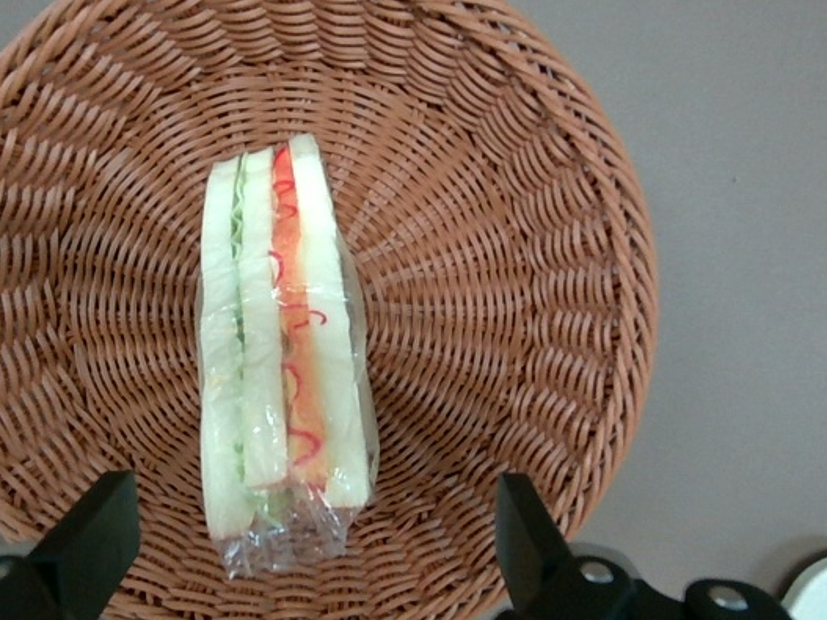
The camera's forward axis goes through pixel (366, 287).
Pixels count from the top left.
> How far is the sandwich from the fingertips along the camera's axes (x right, y up, z backward)? Express x, y, z in cm as the signed offset from the fingertips to it.
(-1.3, 2.7, -1.8)
